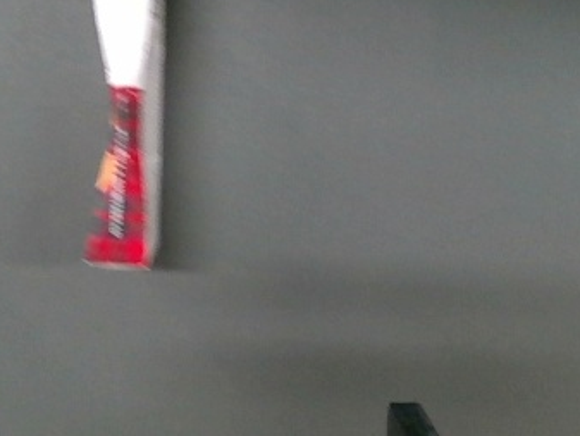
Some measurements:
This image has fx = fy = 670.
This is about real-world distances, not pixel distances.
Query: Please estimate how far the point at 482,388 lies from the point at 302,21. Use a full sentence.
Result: From the point at 482,388 to the point at 302,21 it is 33.7 cm.
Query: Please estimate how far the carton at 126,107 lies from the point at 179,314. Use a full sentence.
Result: From the carton at 126,107 to the point at 179,314 it is 19.7 cm.
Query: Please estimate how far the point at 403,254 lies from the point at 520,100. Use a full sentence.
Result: From the point at 403,254 to the point at 520,100 it is 15.3 cm.
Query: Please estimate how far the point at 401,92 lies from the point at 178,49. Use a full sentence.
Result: From the point at 401,92 to the point at 178,49 it is 18.1 cm.
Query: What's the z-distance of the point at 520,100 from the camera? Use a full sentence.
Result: Along the camera's viewing axis, the point at 520,100 is 54.3 cm out.
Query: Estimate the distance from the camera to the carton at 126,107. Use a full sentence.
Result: Relative to the camera, the carton at 126,107 sits at a depth of 42.4 cm.
